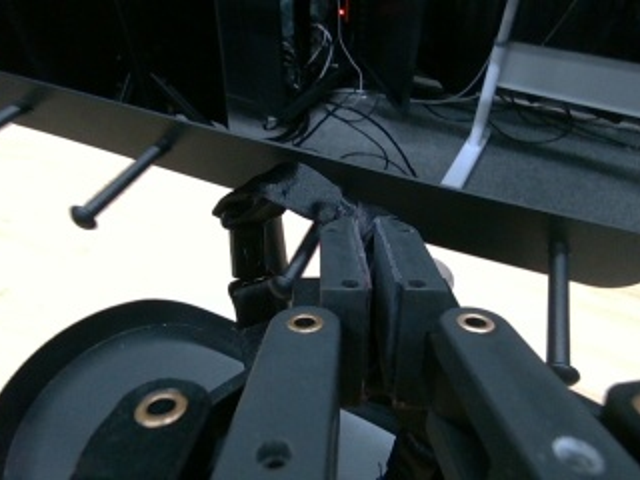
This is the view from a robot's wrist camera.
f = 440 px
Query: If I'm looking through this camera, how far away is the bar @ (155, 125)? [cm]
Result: Maybe 15.0 centimeters.
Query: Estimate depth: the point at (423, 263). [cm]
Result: Roughly 8.5 centimeters from the viewpoint.
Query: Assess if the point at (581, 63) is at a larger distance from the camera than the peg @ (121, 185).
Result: yep
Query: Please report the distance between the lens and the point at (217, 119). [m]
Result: About 1.710 meters from the camera.
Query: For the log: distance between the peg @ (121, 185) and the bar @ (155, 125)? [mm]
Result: Around 26 millimeters, point to point.
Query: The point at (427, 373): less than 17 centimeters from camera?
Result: yep
